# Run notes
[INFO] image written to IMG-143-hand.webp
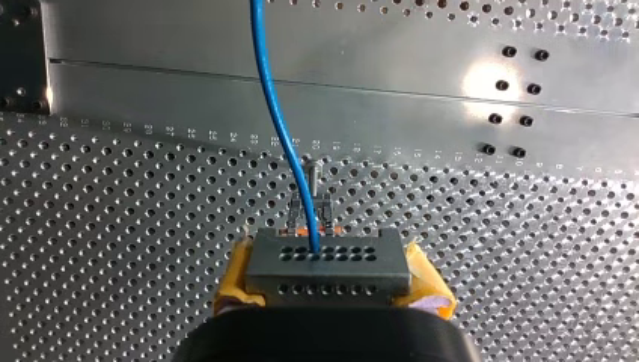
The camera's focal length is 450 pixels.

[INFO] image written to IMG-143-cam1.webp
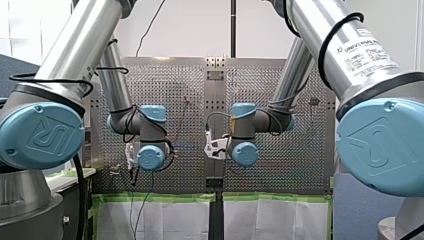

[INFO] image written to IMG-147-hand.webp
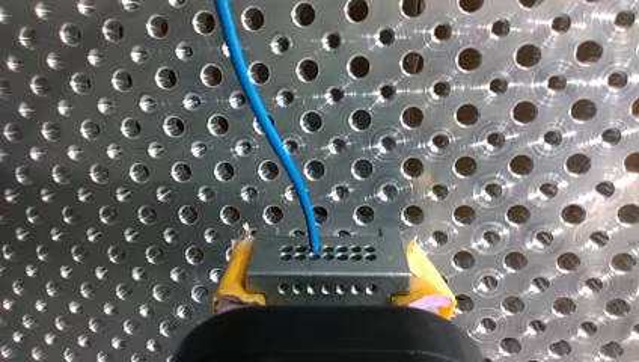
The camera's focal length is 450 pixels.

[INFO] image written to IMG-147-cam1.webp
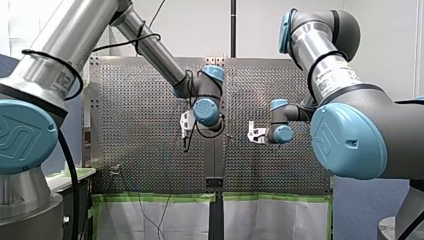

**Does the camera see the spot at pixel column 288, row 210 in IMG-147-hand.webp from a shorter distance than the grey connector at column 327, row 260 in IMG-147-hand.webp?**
No

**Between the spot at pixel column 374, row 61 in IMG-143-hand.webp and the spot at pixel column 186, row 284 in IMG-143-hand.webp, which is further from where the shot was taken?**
The spot at pixel column 186, row 284 in IMG-143-hand.webp

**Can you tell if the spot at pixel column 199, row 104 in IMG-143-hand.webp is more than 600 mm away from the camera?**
No

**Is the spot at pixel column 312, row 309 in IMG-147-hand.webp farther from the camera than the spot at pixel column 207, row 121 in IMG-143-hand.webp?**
No

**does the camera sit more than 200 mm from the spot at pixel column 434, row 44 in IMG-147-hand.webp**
No

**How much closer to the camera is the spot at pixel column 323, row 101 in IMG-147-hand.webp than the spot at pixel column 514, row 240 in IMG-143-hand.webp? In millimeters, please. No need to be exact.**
292 mm

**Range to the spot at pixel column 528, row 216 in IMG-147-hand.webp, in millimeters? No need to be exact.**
180 mm

